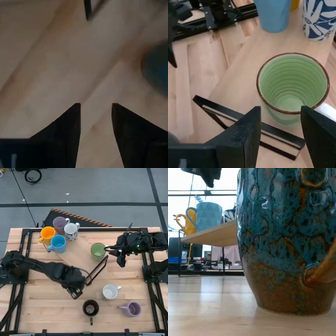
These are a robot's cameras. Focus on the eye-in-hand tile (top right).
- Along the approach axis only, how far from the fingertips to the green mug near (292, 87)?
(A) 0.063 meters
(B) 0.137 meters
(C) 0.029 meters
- B
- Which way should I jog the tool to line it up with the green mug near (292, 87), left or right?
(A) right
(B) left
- A
